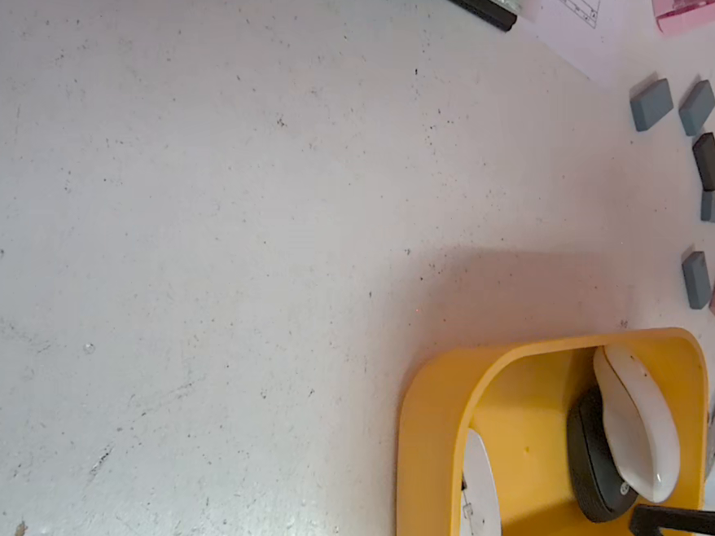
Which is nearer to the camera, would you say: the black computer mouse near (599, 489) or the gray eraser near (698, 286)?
black computer mouse
